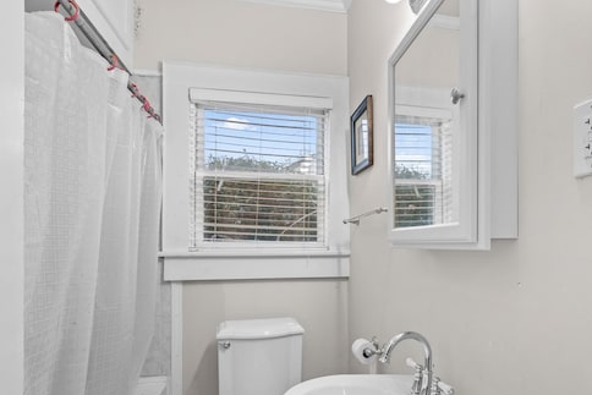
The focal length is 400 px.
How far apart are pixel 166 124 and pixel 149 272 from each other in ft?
2.47

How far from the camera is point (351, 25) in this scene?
219 cm

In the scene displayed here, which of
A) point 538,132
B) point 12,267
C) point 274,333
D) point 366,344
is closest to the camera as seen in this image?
point 12,267

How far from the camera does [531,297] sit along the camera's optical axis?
2.45ft

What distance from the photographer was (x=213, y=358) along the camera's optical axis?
207cm

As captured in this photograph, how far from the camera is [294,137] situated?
2236 millimetres

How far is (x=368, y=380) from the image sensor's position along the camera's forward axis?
1180 millimetres

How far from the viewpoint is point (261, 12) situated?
7.38ft

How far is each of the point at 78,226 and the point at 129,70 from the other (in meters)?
1.16

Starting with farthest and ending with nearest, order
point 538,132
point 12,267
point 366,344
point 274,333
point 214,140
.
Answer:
point 214,140 > point 274,333 > point 366,344 > point 538,132 > point 12,267

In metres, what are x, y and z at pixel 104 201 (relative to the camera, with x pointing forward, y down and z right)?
(1.40, 0.02, -0.63)

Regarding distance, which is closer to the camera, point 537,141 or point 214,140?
point 537,141

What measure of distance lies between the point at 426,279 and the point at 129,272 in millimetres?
1093

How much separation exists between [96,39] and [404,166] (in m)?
1.23

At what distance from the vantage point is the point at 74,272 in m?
1.19

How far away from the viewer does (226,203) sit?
7.11 feet

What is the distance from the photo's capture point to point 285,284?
2135mm

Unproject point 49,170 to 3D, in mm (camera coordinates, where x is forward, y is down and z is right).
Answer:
(1079, -64, -615)

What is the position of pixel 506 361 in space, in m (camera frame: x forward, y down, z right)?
(0.81, 0.36, 0.46)

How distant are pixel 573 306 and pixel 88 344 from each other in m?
1.25

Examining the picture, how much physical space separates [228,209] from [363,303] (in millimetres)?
864

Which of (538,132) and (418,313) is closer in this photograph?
(538,132)

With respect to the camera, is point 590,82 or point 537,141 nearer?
point 590,82
